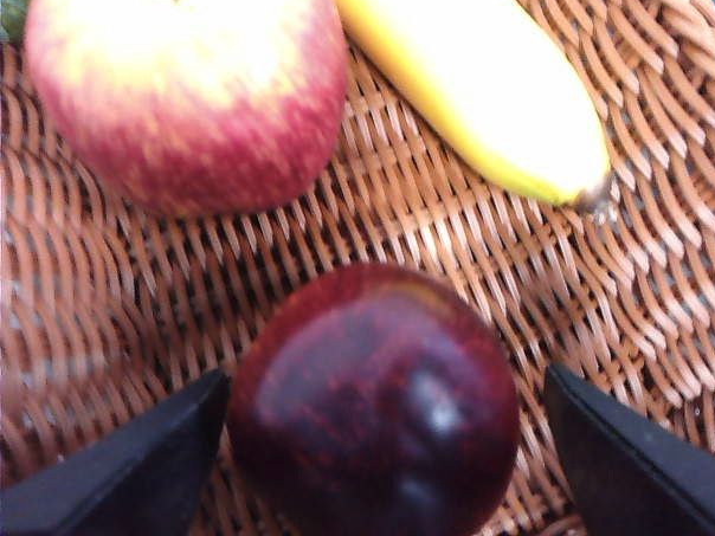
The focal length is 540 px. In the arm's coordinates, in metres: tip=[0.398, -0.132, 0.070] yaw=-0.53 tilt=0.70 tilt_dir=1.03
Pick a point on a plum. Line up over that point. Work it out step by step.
Plum: pixel (373, 400)
Spot straight below the gripper: (392, 381)
Offset right in the picture ~ -0.004 m
Offset up in the picture ~ -0.006 m
Picture right, in the arm's axes = (cos(yaw), sin(yaw)) = (cos(-0.53), sin(-0.53)) = (0.863, -0.506)
Picture up, in the arm's axes = (-sin(yaw), cos(yaw)) = (0.506, 0.863)
Move = offset right * picture right + offset up * picture up = -0.004 * (0.863, -0.506) + (-0.006) * (0.506, 0.863) = (-0.006, -0.003) m
New position = tip + move = (0.398, -0.132) + (-0.006, -0.003) = (0.392, -0.135) m
Length of the move = sqrt((-0.006)**2 + (-0.003)**2) = 0.007 m
Lined up already (within 0.02 m)? 0.007 < 0.02, so yes
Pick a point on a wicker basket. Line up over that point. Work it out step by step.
Wicker basket: pixel (663, 205)
Spot straight below the gripper: (392, 381)
Offset right in the picture ~ 0.074 m
Offset up in the picture ~ 0.047 m
Picture right, in the arm's axes = (cos(yaw), sin(yaw)) = (cos(-0.53), sin(-0.53)) = (0.863, -0.506)
Picture up, in the arm's axes = (-sin(yaw), cos(yaw)) = (0.506, 0.863)
Move = offset right * picture right + offset up * picture up = 0.074 * (0.863, -0.506) + 0.047 * (0.506, 0.863) = (0.088, 0.003) m
New position = tip + move = (0.398, -0.132) + (0.088, 0.003) = (0.486, -0.129) m
Length of the move = sqrt(0.088**2 + 0.003**2) = 0.088 m
Lined up already (within 0.02 m)? 0.088 >= 0.02, so no
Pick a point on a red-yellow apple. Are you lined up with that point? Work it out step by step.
Red-yellow apple: pixel (184, 81)
Spot straight below the gripper: (392, 381)
Offset right in the picture ~ -0.041 m
Offset up in the picture ~ 0.055 m
Picture right, in the arm's axes = (cos(yaw), sin(yaw)) = (cos(-0.53), sin(-0.53)) = (0.863, -0.506)
Picture up, in the arm's axes = (-sin(yaw), cos(yaw)) = (0.506, 0.863)
Move = offset right * picture right + offset up * picture up = -0.041 * (0.863, -0.506) + 0.055 * (0.506, 0.863) = (-0.008, 0.068) m
New position = tip + move = (0.398, -0.132) + (-0.008, 0.068) = (0.390, -0.064) m
Length of the move = sqrt((-0.008)**2 + 0.068**2) = 0.068 m
Lined up (within 0.02 m)? 0.068 >= 0.02, so no
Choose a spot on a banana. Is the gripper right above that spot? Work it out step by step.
Banana: pixel (474, 75)
Spot straight below the gripper: (392, 381)
Offset right in the picture ~ 0.021 m
Offset up in the picture ~ 0.076 m
Picture right, in the arm's axes = (cos(yaw), sin(yaw)) = (cos(-0.53), sin(-0.53)) = (0.863, -0.506)
Picture up, in the arm's axes = (-sin(yaw), cos(yaw)) = (0.506, 0.863)
Move = offset right * picture right + offset up * picture up = 0.021 * (0.863, -0.506) + 0.076 * (0.506, 0.863) = (0.057, 0.055) m
New position = tip + move = (0.398, -0.132) + (0.057, 0.055) = (0.455, -0.077) m
Length of the move = sqrt(0.057**2 + 0.055**2) = 0.079 m
Lined up (within 0.02 m)? 0.079 >= 0.02, so no
